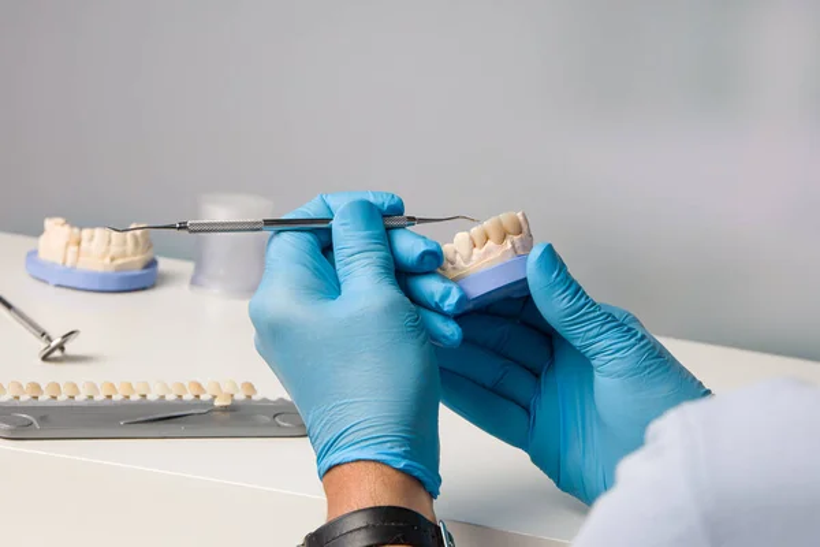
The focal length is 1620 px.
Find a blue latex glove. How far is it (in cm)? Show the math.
Location: (354, 335)
Endpoints: (324, 196), (433, 497)
Size in pixels = sqrt((433 - 324)^2 + (497 - 196)^2) = 320 px
Real size ≈ 14.0 cm
Distance = focal length * real size / size in pixels = 1620 * 14.0 / 320 = 70.9 cm
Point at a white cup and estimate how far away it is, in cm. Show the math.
Location: (231, 249)
Endpoints: (223, 296), (239, 194)
Size in pixels = sqrt((239 - 223)^2 + (296 - 194)^2) = 103 px
Real size ≈ 6.2 cm
Distance = focal length * real size / size in pixels = 1620 * 6.2 / 103 = 97.5 cm
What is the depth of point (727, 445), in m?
0.489
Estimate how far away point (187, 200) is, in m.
1.066
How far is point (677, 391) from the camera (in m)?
0.727
